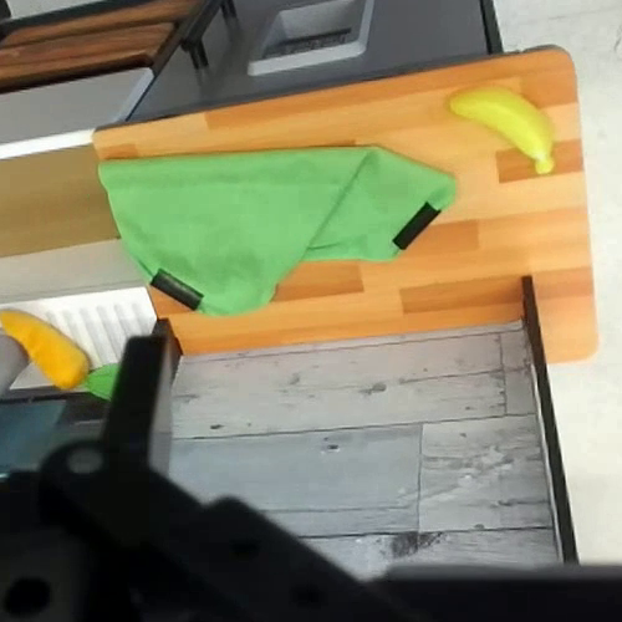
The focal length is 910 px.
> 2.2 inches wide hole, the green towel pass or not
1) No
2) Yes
1
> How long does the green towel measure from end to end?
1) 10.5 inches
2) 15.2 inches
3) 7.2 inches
1
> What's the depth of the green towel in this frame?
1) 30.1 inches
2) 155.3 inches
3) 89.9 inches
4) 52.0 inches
1
